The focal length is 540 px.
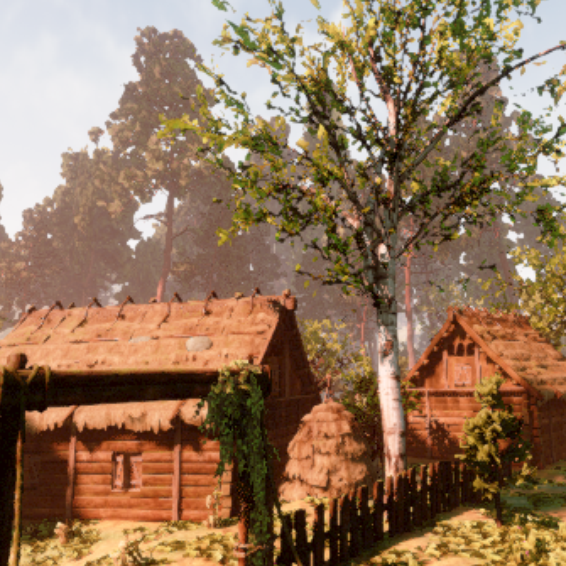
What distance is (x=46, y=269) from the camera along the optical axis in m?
76.8

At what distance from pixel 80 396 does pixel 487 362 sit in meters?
23.8

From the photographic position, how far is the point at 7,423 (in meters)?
6.49

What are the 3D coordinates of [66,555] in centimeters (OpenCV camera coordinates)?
(-591, 772, 1683)

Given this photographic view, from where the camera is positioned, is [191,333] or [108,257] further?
[108,257]

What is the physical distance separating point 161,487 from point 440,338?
52.8 ft

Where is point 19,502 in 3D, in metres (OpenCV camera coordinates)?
(-2.61, 2.24, 6.14)

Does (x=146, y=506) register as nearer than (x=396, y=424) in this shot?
No

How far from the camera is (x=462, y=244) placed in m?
70.0

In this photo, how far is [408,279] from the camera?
253ft

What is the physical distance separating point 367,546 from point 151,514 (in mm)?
10265

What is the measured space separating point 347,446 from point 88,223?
74654 millimetres

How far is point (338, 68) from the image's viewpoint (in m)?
14.5

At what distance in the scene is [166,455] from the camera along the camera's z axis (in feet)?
62.9

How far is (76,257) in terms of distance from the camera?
268 feet

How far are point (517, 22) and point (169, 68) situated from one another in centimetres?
7651

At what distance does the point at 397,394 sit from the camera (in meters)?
14.4

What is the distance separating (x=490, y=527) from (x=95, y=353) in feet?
53.7

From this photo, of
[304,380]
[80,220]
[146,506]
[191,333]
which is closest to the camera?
[146,506]

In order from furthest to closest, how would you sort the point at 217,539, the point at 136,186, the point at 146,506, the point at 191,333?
the point at 136,186, the point at 191,333, the point at 146,506, the point at 217,539

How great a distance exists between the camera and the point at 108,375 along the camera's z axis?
7.13 metres

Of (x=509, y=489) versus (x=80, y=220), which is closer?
(x=509, y=489)

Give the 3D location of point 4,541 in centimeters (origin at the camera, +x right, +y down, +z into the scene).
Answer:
(-282, 270, 631)
